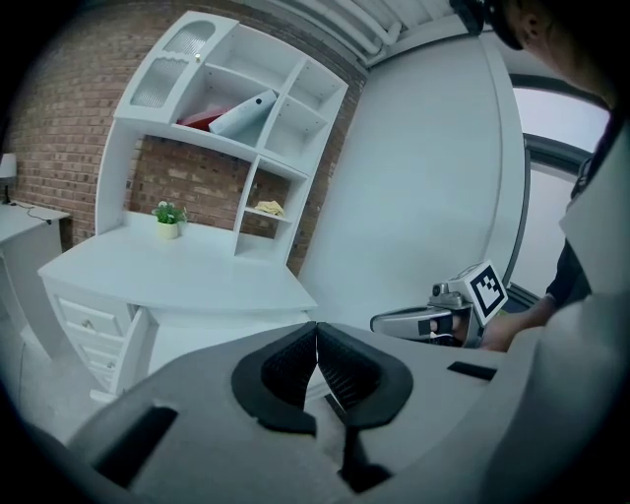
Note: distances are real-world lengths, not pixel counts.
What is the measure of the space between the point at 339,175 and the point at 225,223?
88.5cm

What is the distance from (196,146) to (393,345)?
1.11 m

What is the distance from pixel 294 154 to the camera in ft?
2.82

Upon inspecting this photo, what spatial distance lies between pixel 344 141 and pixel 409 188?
78.3 cm

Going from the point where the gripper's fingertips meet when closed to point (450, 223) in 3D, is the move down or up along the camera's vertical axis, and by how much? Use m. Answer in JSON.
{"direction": "up", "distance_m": 0.152}

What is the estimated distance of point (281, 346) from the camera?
6.5 cm

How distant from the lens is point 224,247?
0.76 metres

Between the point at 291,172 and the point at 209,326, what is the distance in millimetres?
750

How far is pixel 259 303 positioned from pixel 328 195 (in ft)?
3.15

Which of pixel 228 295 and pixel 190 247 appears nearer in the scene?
pixel 228 295

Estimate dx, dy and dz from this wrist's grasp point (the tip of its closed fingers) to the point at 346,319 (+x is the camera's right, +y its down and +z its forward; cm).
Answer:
(18.1, 35.9, 70.1)

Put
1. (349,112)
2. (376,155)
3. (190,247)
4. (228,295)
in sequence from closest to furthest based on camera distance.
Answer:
1. (228,295)
2. (190,247)
3. (376,155)
4. (349,112)

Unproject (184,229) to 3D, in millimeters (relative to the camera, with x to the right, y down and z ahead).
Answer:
(-739, -110, 685)

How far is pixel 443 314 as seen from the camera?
13.7 cm

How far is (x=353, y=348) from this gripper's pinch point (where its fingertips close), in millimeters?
49

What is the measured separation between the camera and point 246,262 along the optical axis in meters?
0.70

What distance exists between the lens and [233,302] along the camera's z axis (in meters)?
0.41

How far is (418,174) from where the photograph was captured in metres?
0.58

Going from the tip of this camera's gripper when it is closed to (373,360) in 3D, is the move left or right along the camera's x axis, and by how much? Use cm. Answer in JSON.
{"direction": "right", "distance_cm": 1.7}

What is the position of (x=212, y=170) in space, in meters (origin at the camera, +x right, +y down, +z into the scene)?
(-0.607, -0.465, 0.719)

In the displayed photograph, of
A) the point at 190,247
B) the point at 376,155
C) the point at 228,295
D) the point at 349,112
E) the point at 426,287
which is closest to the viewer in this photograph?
the point at 228,295

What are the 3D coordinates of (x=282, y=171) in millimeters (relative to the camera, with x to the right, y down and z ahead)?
(-175, -417, 738)

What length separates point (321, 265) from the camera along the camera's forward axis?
108.2 cm

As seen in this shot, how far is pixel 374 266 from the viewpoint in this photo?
2.403ft

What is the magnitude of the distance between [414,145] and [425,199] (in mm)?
329

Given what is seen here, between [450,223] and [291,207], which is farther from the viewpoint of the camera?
[291,207]

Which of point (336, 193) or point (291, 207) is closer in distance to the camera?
point (291, 207)
